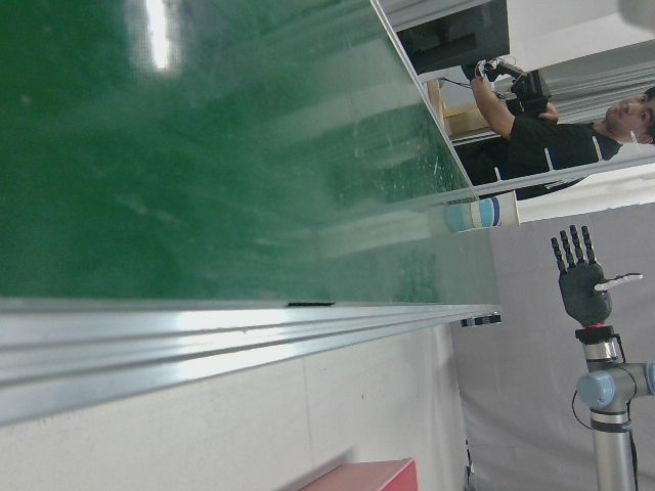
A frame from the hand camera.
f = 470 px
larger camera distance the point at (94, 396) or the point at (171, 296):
The point at (171, 296)
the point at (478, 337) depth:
1637 millimeters
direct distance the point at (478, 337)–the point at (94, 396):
1668 millimeters
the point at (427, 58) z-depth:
1158 millimeters
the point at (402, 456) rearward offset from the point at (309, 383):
317 millimeters
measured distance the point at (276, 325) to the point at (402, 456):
887 millimeters
